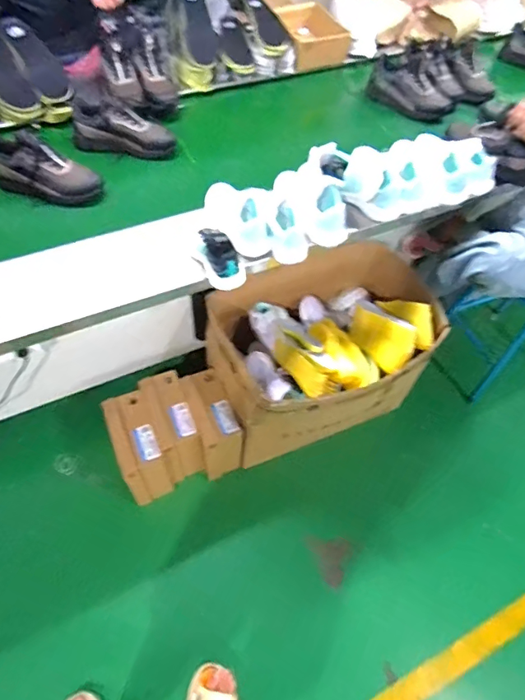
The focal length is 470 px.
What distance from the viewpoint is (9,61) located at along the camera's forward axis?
1.503 meters

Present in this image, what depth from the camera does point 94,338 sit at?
4.537 ft

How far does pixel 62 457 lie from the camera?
1.633 meters

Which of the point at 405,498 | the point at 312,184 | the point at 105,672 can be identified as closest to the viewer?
the point at 312,184

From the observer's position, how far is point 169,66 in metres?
1.524

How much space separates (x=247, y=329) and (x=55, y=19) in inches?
44.26

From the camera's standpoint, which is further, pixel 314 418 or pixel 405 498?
pixel 405 498

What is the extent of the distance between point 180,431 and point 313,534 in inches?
23.06

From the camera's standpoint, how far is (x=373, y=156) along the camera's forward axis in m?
1.364

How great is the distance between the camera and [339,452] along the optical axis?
1663mm

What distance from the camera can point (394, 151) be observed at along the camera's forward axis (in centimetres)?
140.6

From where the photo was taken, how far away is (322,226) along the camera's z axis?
1135 mm

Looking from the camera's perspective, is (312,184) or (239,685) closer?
(312,184)

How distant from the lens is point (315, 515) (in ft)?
5.202

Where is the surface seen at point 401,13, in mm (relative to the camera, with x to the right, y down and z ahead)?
(569, -1372, 1909)

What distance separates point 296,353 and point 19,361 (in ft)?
2.426

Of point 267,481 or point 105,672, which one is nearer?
point 105,672

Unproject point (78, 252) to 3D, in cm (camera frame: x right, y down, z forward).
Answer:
(-45.6, -24.2, 116.0)

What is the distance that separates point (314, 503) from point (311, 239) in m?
0.917

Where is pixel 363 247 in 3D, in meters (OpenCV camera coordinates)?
(0.352, -0.357, 1.631)

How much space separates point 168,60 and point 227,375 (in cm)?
104.1

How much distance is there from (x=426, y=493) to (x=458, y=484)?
12.9 cm

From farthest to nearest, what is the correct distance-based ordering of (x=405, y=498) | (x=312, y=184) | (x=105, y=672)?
1. (x=405, y=498)
2. (x=105, y=672)
3. (x=312, y=184)
